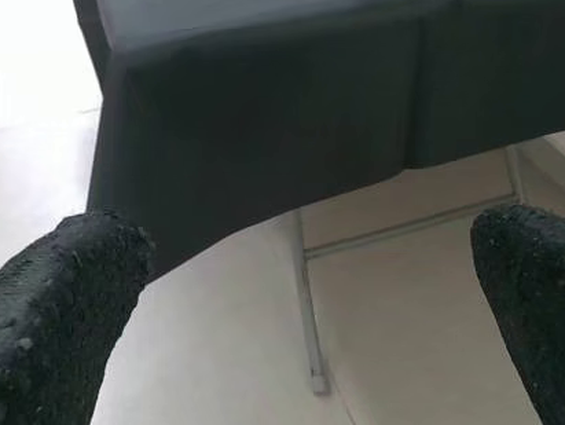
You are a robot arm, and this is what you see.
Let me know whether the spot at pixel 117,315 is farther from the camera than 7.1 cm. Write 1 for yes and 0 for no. 1
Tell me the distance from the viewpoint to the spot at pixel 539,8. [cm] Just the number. 29.1
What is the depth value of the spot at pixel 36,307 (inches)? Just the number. 2.6
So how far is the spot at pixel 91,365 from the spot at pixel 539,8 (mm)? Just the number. 297
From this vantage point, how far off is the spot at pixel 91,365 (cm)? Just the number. 7.9
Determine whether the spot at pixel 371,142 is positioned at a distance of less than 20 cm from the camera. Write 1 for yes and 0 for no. 0
